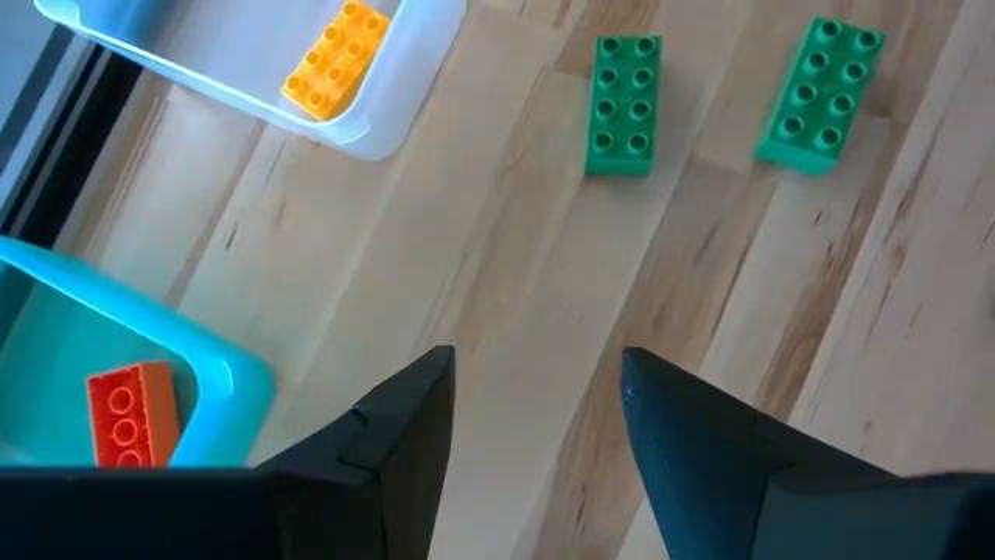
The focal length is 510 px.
Moving rightward in the image from the green studded block seen at 806,131, is the gripper heading away from or toward the red block seen at 129,394? Answer in JSON.
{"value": "away from"}
Shifting the gripper to the camera's left: is that moving closer to the red block seen at 129,394? Answer in JSON.
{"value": "yes"}
If you stood in front of the camera, facing it, which way, right or left, would you turn your head to look straight at the teal bin seen at 84,327? Answer in JSON.
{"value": "right"}
If a wipe transition reveals the image starting from the left edge, is the gripper revealed before or after the orange-yellow block seen at 322,83? Answer in JSON.
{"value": "after"}
To back away from the green studded block seen at 806,131, should the gripper move toward the right or left side of the image? Answer in JSON.
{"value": "left"}
Suppose the lens faces south horizontally: is the teal bin seen at 84,327 more to the west or east of the image centre? Answer in JSON.
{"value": "east"}
